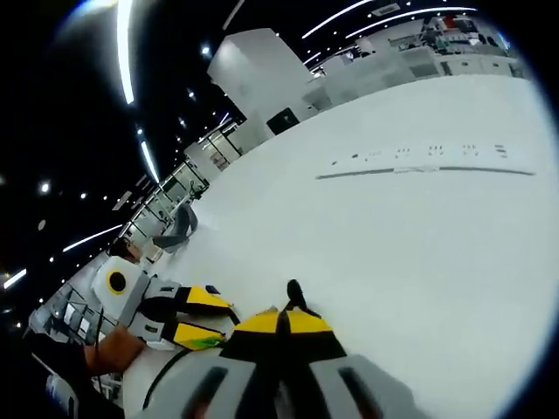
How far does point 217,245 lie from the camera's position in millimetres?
306

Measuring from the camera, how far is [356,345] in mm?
78

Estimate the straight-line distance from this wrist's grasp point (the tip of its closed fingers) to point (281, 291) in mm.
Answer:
20

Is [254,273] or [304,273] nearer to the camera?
[304,273]

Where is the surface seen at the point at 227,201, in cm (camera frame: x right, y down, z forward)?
(-15.4, -6.1, 51.2)

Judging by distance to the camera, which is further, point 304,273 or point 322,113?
point 322,113

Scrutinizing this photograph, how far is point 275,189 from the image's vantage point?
329 mm

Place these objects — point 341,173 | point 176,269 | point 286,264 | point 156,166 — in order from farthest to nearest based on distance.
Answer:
point 156,166, point 176,269, point 341,173, point 286,264

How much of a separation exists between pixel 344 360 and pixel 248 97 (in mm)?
3180

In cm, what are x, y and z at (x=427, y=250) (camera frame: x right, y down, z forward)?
(9.1, 1.8, 8.7)

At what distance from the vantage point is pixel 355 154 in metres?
0.238

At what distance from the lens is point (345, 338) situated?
0.279 ft

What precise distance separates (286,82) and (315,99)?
2.151 ft

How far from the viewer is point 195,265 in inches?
12.20

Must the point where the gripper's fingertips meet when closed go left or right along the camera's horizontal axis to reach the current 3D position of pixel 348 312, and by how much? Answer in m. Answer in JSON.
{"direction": "right", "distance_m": 0.029}

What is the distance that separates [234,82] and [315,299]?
3.249 meters

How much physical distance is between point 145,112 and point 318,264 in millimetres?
3991

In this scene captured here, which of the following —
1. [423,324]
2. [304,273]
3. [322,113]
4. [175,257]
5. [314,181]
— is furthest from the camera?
[322,113]

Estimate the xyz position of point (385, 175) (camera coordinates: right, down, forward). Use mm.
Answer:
(107, -48, 164)

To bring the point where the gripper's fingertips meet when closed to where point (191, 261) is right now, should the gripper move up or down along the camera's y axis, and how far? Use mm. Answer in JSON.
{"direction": "down", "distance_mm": 24}

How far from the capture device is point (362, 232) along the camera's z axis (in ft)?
0.446

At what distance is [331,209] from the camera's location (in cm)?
18.3

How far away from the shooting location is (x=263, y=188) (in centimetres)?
38.3

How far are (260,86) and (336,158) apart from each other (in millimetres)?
2673

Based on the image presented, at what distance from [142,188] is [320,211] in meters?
6.549

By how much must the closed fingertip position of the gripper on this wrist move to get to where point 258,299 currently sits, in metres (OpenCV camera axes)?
(-0.032, 0.013, 0.025)
